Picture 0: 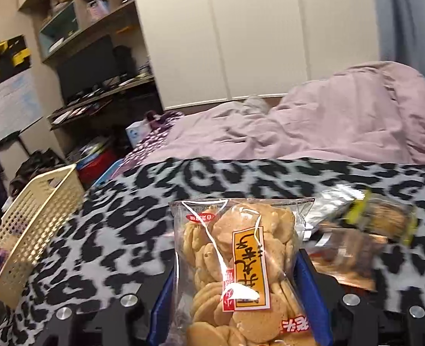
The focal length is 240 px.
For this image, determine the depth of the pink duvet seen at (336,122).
66.3 cm.

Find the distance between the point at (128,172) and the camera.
41.3 cm.

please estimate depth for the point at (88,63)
165.4 cm.

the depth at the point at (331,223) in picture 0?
21.0 cm.

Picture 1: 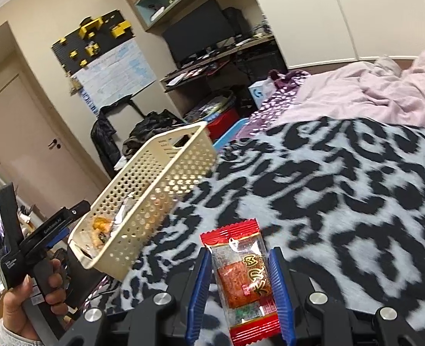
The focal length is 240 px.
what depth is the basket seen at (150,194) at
30.5 cm.

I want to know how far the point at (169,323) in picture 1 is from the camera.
6.6 cm.

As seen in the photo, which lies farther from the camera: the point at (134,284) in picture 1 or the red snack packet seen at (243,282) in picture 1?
The point at (134,284) in picture 1.

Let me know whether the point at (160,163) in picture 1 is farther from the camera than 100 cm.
Nope.

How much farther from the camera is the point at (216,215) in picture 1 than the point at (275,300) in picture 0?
18.6 cm.

